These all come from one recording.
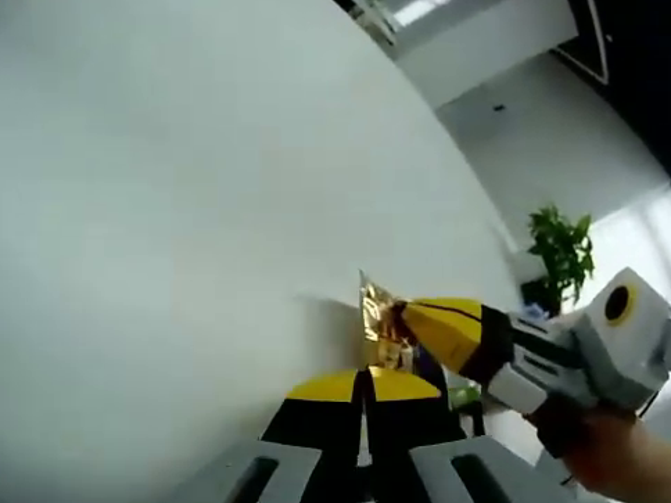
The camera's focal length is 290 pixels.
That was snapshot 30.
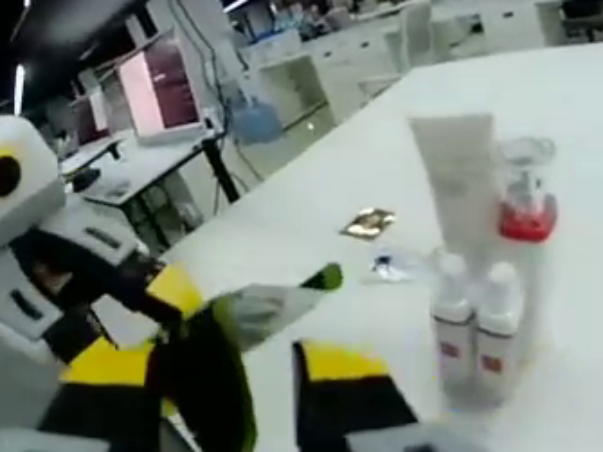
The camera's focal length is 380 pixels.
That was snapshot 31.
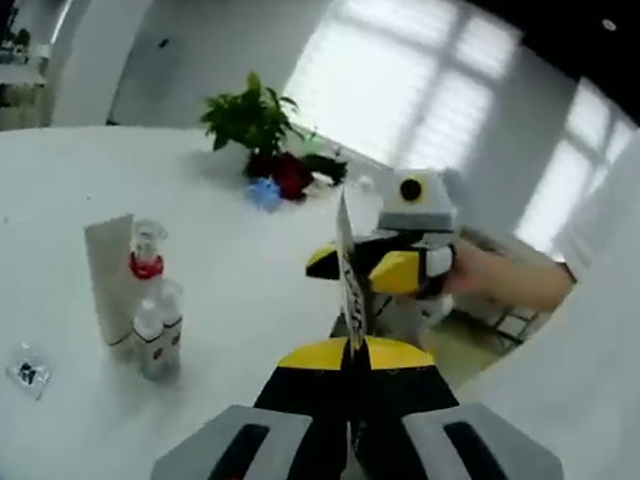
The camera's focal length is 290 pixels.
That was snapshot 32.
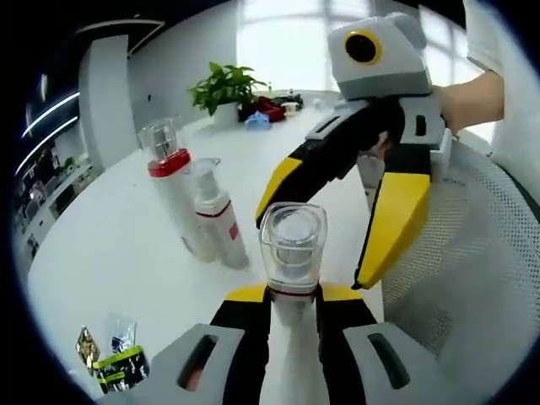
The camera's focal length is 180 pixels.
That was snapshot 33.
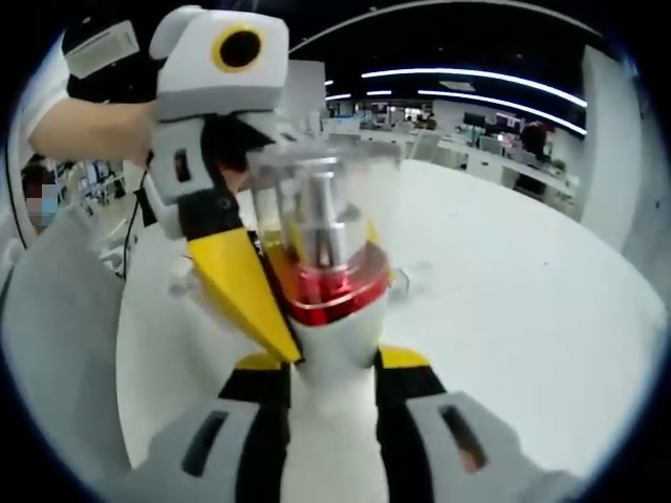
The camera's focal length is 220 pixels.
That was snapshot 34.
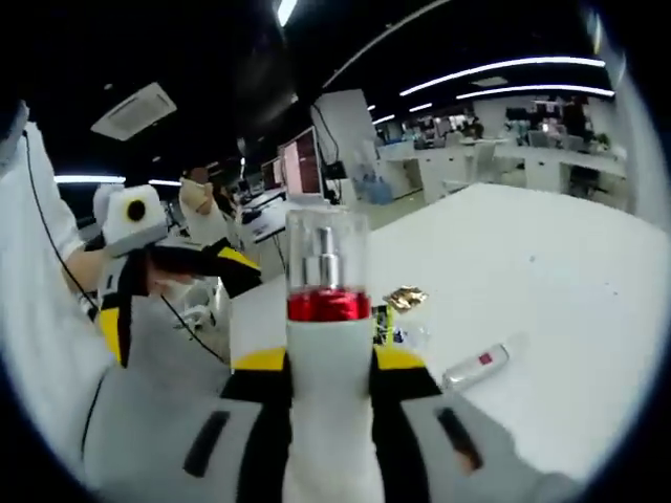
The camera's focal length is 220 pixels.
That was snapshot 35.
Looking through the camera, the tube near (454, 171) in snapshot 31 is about 0.2 metres away.
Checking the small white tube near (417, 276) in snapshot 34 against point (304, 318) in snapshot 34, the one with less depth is point (304, 318) in snapshot 34.
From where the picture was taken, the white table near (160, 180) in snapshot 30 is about 0.1 metres away.
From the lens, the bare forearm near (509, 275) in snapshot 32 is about 0.3 metres away.
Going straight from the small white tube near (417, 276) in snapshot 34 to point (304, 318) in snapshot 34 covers 0.2 metres.
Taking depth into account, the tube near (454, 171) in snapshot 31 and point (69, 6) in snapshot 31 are 0.9 metres apart.
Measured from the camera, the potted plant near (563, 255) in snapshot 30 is 0.8 metres away.
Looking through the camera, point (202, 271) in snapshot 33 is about 0.2 metres away.
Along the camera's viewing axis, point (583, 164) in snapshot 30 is 1.9 metres out.
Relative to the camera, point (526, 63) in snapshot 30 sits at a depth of 2.5 metres.
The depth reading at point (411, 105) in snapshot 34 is 4.3 metres.
